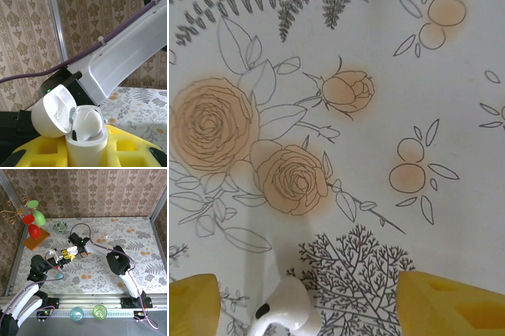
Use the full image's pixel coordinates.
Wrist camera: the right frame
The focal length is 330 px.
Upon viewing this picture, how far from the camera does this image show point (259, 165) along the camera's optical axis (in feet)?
0.42

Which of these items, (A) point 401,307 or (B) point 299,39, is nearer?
(A) point 401,307

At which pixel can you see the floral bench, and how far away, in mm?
(469, 106), 120 mm

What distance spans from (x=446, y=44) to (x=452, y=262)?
0.08 m

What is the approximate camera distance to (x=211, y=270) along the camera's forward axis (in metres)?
0.13

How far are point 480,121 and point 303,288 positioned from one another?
87 mm

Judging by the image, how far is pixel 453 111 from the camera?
0.12 metres

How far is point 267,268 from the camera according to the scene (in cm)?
12.8

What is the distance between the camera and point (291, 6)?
0.413 feet

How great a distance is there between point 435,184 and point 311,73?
62 millimetres

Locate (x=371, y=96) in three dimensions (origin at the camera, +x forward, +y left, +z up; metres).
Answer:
(0.123, -0.013, 0.027)

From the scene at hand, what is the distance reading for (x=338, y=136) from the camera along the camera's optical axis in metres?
0.12

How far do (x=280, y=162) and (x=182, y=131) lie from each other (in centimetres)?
4.5

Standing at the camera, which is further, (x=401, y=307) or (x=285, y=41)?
(x=285, y=41)

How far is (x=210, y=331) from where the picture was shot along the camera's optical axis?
0.08 metres

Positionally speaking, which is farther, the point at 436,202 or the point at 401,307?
the point at 436,202

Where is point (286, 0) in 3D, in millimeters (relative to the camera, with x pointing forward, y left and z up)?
(126, 20, 66)

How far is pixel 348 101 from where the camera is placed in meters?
0.12
